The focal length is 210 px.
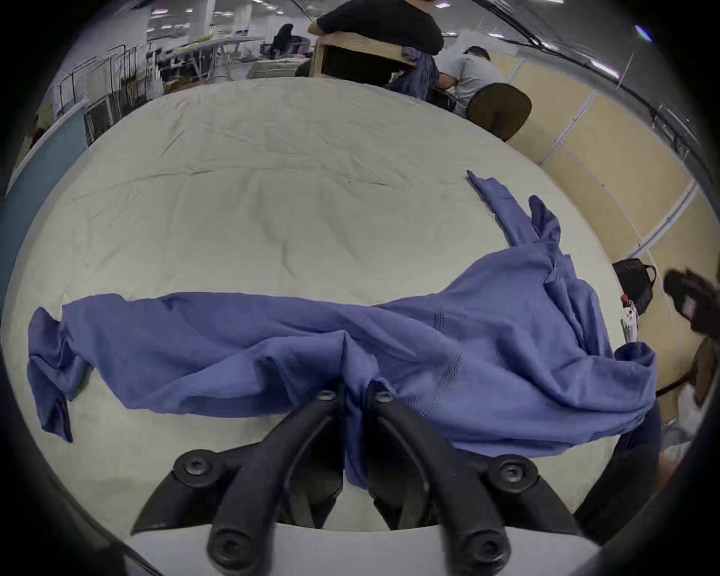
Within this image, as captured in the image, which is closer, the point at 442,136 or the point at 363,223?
the point at 363,223

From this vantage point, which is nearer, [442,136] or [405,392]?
[405,392]

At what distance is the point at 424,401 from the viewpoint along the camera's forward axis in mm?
94

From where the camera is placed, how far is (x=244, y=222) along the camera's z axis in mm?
133

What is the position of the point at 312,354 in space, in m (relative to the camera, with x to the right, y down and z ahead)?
(-0.022, 0.030, 0.094)

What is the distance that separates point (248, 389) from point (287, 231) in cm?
10.2

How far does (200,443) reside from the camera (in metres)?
0.07

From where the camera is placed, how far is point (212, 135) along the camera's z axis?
18.3 cm

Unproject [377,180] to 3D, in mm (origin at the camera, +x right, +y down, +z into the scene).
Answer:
(17, -106, 191)

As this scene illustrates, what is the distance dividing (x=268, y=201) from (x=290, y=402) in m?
0.14

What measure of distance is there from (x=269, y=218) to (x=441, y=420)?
0.17 metres

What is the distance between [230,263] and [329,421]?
0.11 metres

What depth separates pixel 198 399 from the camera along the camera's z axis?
74 millimetres

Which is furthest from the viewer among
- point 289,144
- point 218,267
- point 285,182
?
point 289,144

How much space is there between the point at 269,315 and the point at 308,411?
0.169 feet

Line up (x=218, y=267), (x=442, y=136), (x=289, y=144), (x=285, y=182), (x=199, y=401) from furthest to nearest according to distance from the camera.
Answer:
(x=442, y=136)
(x=289, y=144)
(x=285, y=182)
(x=218, y=267)
(x=199, y=401)

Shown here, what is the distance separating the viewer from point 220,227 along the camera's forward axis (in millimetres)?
127

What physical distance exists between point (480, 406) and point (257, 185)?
0.23 meters

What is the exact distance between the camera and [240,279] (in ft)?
0.37

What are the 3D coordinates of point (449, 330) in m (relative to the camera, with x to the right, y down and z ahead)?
(0.052, 0.024, 0.117)

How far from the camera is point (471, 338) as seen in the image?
0.392 feet

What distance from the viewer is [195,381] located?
0.08 metres

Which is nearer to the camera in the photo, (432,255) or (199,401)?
(199,401)
